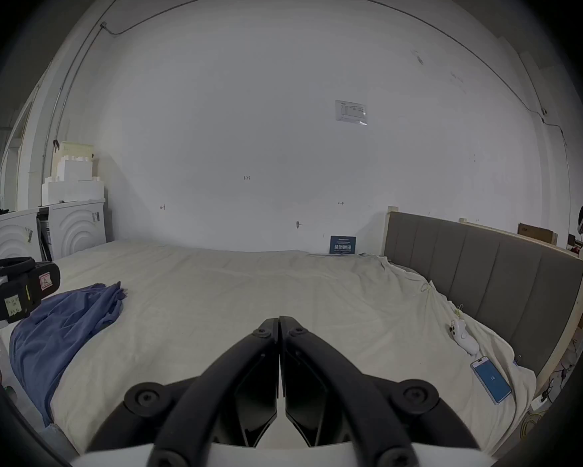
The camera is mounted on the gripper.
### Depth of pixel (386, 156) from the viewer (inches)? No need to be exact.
About 44 in.

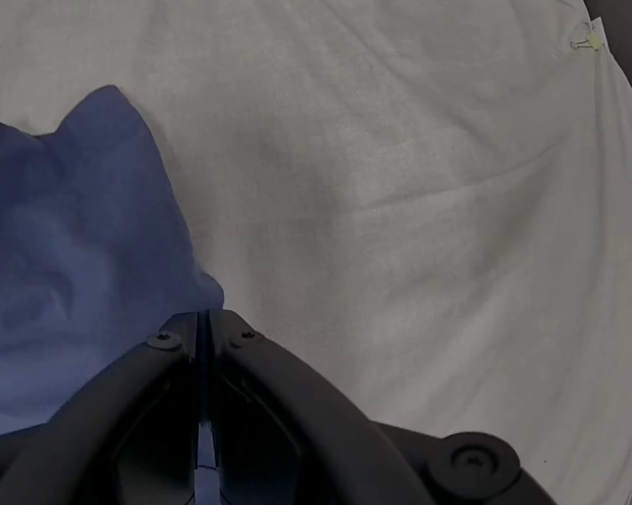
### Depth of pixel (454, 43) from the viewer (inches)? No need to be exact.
About 10 in.

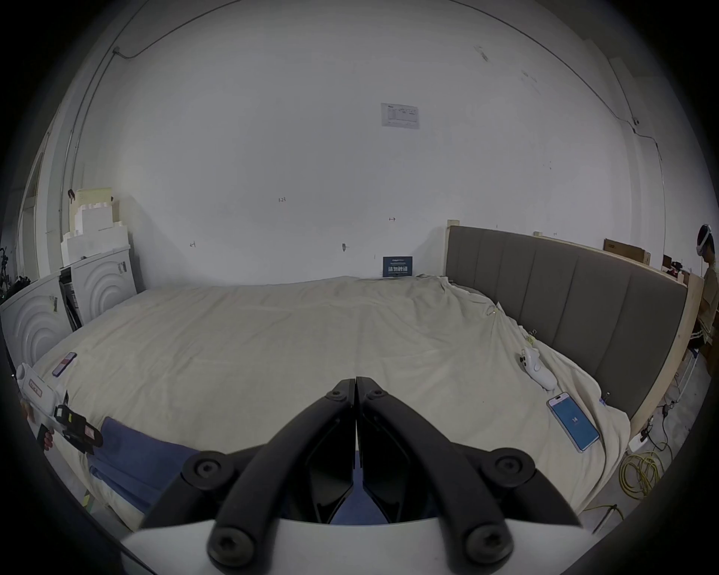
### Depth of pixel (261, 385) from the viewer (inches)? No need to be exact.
About 16 in.

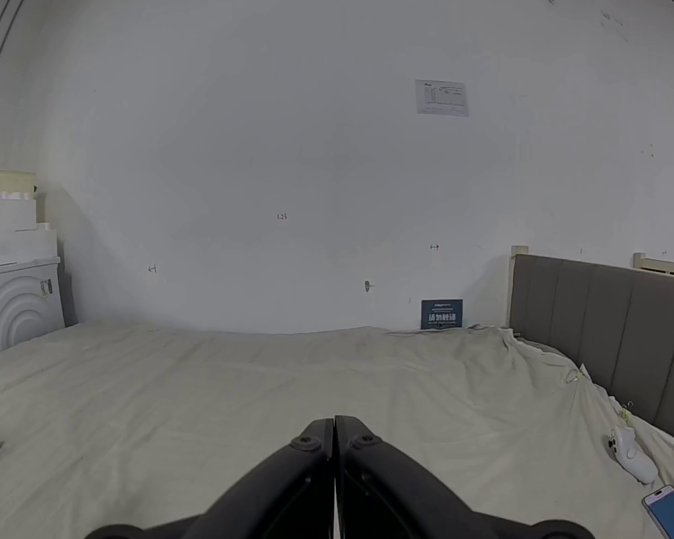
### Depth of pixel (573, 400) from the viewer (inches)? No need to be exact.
About 20 in.

